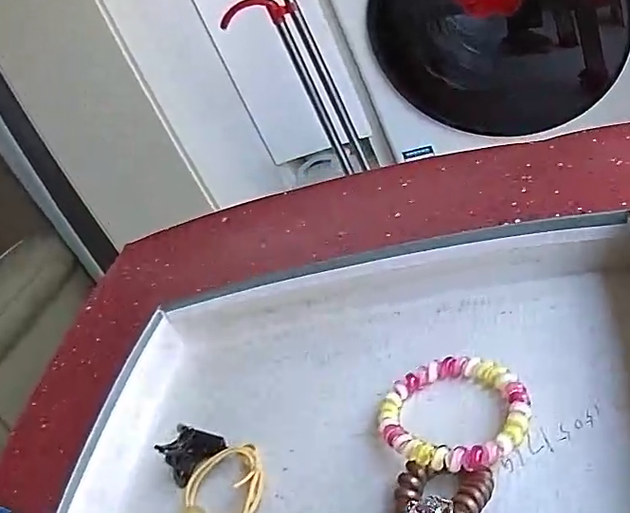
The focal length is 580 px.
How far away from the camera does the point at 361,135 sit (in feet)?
4.030

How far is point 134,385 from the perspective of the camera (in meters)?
0.335

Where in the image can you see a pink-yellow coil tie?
(456, 417)

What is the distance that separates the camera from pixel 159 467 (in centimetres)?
30.1

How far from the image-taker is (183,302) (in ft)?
1.206

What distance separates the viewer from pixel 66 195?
1099mm

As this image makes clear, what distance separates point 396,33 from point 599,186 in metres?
0.834

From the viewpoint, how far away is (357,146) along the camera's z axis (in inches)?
45.55

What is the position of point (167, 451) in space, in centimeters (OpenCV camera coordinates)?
(-7.8, 9.4, 27.9)

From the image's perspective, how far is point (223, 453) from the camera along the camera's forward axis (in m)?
0.271

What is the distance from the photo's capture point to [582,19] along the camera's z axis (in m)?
0.949

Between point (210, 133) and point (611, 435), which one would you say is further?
point (210, 133)

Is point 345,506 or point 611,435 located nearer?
point 611,435

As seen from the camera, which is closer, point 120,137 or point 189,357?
point 189,357

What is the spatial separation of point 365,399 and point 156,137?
831mm

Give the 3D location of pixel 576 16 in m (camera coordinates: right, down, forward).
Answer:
(0.443, -0.474, 0.948)

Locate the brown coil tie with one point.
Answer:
(456, 498)

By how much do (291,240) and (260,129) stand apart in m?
0.904

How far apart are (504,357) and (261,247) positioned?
9.56 inches
